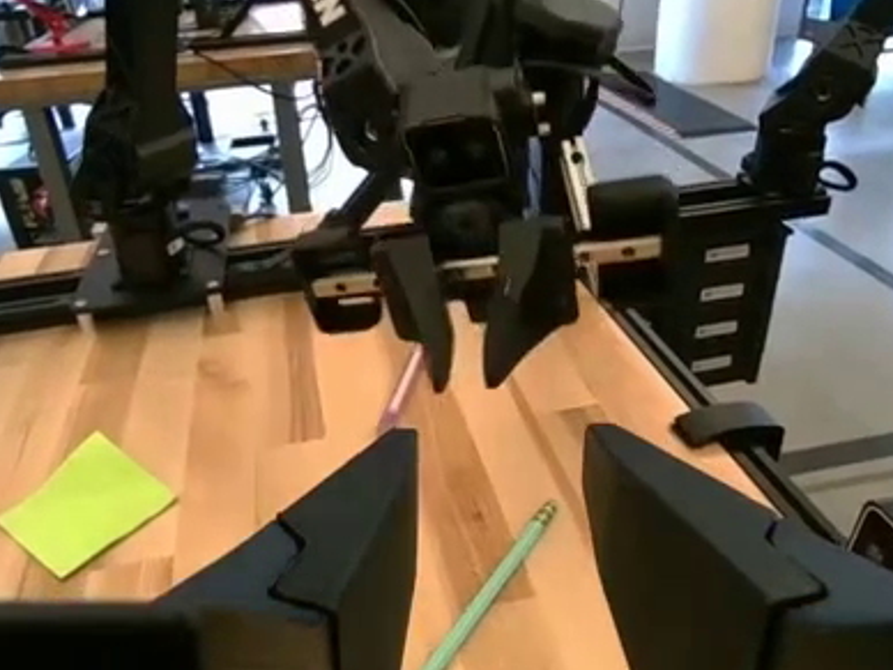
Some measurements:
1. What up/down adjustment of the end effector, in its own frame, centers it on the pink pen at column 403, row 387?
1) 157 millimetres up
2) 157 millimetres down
2)
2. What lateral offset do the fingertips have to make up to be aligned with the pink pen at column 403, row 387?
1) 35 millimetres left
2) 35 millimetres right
1)
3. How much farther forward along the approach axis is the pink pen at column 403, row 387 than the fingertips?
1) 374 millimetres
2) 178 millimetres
1)
